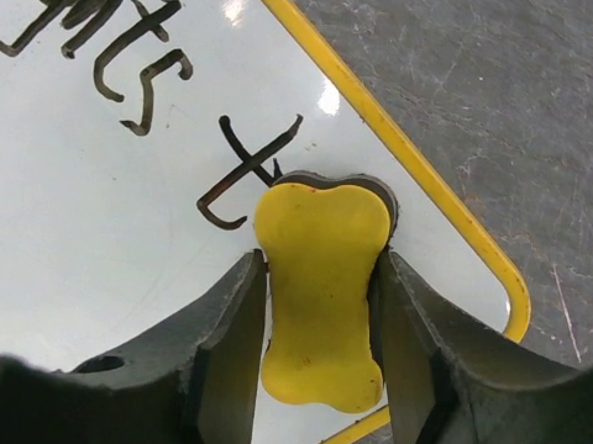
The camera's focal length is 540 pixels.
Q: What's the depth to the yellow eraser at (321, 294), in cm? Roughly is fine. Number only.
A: 14
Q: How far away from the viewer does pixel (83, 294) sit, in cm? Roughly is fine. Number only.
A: 19
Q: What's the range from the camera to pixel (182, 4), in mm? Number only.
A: 149
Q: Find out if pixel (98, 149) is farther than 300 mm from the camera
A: no
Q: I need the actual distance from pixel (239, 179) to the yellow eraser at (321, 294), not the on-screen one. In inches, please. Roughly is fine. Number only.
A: 2
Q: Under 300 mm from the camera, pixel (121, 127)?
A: yes
